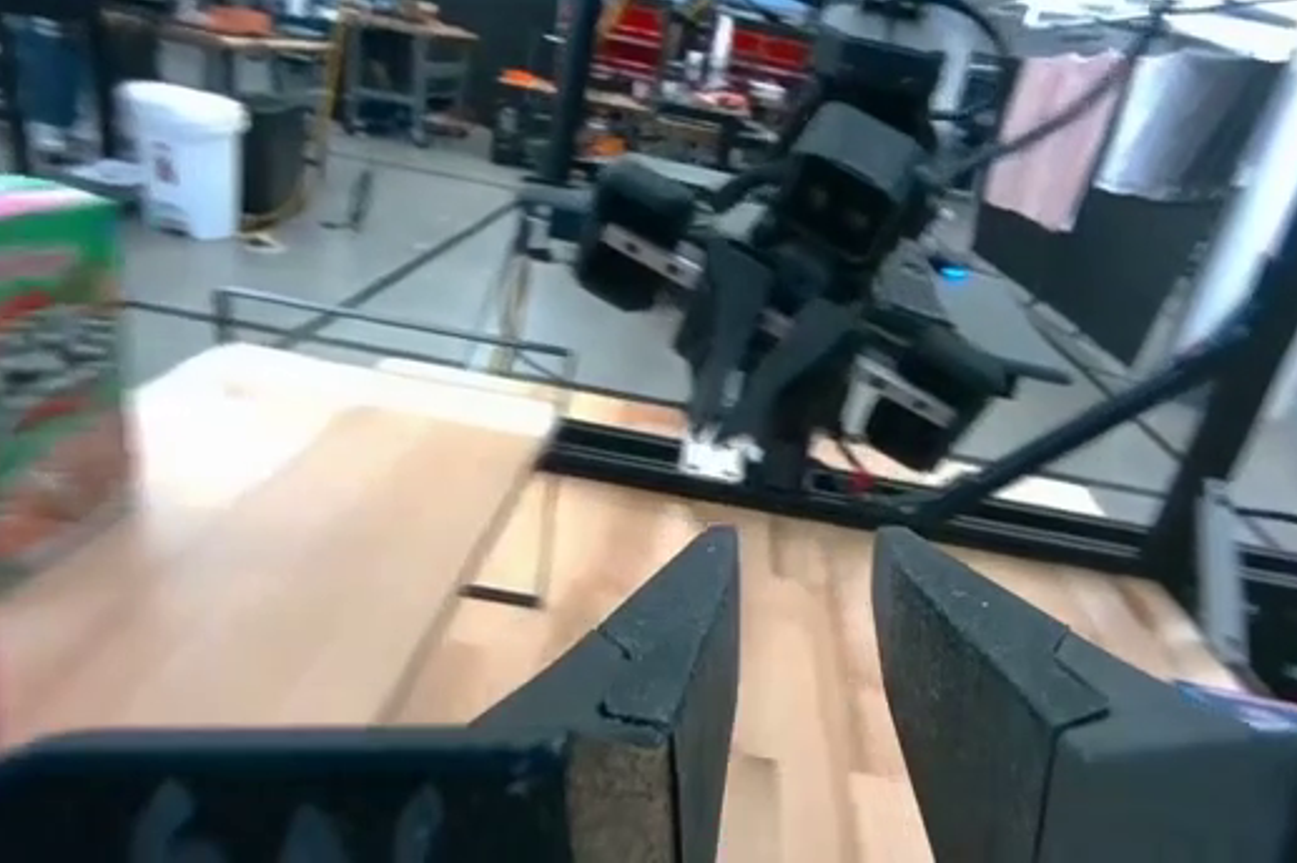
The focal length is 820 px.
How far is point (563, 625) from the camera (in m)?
0.522
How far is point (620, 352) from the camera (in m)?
3.313
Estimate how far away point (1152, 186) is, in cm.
408.7
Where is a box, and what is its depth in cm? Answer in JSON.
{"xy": [21, 269], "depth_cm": 24.3}
